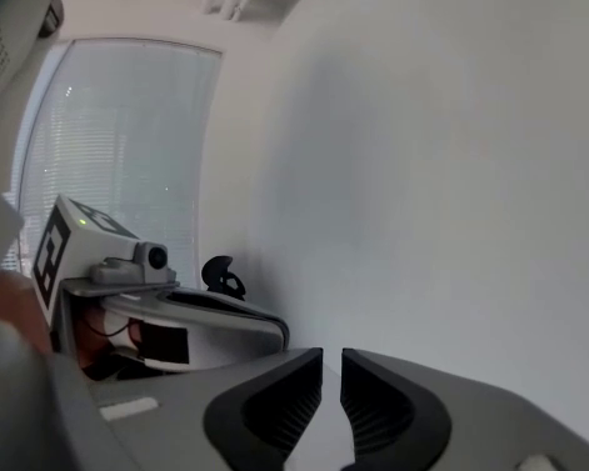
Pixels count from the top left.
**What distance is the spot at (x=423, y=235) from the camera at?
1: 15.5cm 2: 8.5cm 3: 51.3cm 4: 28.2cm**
4

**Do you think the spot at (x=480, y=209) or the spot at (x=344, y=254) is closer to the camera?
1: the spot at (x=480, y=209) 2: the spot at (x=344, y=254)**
1

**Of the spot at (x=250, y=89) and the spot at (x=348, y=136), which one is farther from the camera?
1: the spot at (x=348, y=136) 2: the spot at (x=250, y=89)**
2

